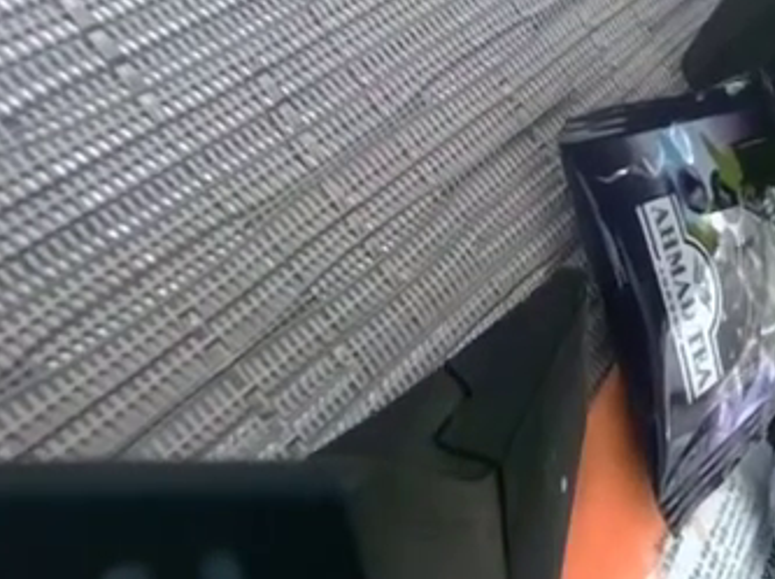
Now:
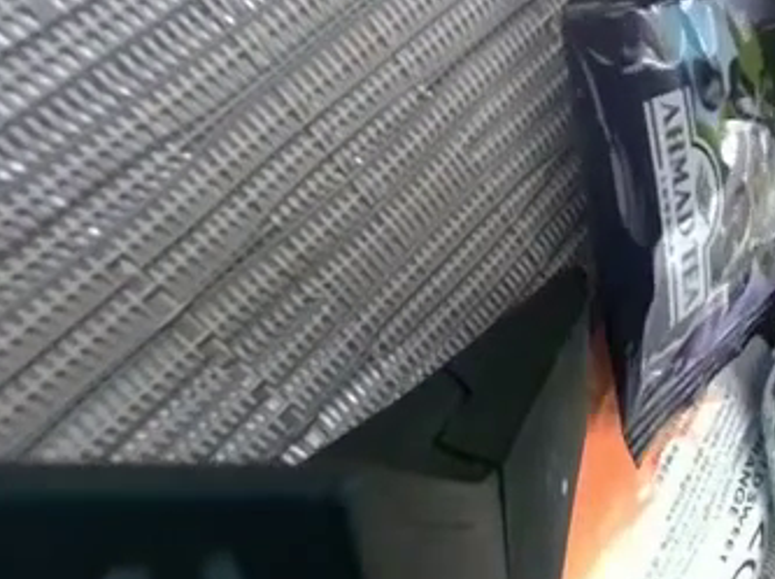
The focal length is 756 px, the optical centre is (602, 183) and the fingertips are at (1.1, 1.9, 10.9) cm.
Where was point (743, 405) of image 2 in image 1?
[750, 503]
